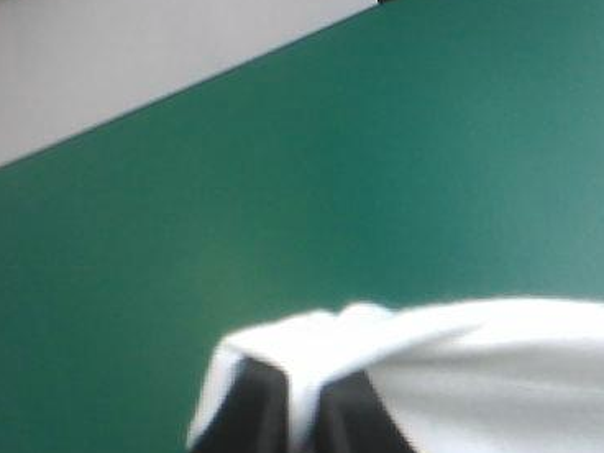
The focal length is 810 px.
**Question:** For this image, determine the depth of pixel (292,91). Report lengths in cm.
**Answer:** ~51.3 centimetres

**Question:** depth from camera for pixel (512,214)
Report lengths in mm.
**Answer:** ~417 millimetres

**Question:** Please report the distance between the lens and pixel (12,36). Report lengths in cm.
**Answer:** ~207.4 centimetres

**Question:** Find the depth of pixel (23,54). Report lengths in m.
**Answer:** ~2.021 metres

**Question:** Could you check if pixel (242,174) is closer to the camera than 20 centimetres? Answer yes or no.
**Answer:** No

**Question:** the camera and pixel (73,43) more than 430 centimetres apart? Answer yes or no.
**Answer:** No

